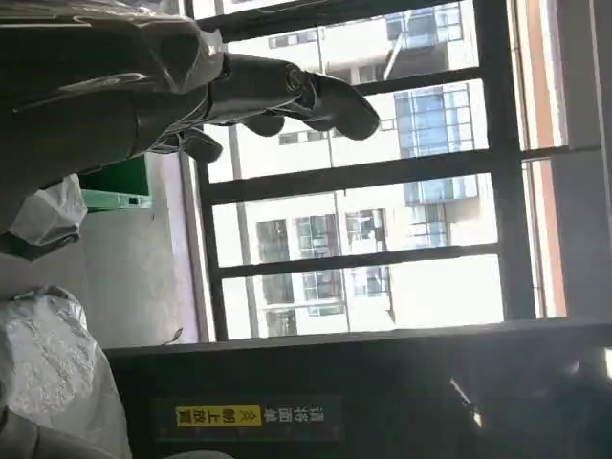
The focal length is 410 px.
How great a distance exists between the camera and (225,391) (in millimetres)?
427

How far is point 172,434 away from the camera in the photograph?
16.88 inches

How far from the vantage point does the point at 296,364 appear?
1.393ft

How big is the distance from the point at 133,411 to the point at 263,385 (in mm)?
150

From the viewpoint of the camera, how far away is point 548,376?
0.414m

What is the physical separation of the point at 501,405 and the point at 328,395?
16.9 centimetres

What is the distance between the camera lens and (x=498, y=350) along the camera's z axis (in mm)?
418

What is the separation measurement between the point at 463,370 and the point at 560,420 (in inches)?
3.99

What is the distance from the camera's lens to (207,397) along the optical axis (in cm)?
42.8

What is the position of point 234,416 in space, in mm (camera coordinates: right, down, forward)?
(-75, 197, 424)

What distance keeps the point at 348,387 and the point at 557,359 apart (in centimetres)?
20.6

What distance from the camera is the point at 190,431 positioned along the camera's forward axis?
42.7 cm

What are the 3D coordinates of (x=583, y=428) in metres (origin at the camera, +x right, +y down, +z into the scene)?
(0.267, 0.192, 0.409)

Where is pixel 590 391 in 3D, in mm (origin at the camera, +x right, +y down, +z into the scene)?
(275, 157, 412)

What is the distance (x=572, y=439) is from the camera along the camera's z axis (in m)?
0.408

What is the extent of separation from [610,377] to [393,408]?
0.688 feet

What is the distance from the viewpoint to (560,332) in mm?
420

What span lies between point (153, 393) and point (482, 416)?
1.117 feet
